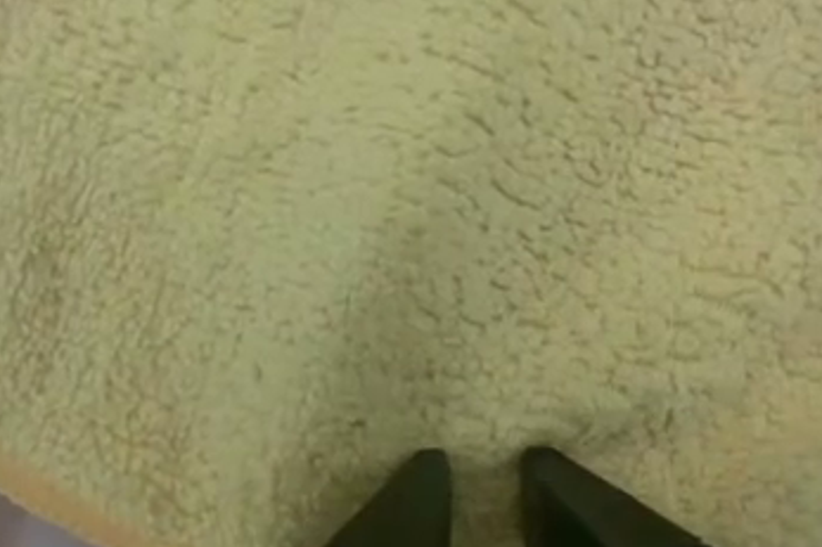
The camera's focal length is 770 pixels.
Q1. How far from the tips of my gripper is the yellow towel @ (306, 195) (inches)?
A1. Distance is 1.8 in.

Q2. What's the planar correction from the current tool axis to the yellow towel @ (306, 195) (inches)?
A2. Shift 1.0 in to the left and 1.5 in up.

